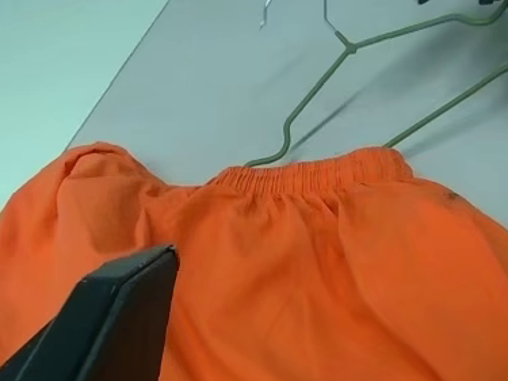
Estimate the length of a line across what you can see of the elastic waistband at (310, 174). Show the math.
Physical size ≈ 10.8 cm
Edge pixels: (227, 186), (404, 161)
Size in pixels = √((404 − 227)² + (186 − 161)²) = 179 px
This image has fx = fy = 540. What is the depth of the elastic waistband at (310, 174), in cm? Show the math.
Distance = focal length × physical size / size in pixels = 540 × 10.8 / 179 = 32.6 cm
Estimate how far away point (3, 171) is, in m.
0.47
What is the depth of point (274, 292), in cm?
27.6
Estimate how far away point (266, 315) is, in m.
0.27
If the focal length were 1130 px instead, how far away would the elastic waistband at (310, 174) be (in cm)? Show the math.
Distance = focal length × physical size / size in pixels = 1130 × 10.8 / 179 = 68.2 cm
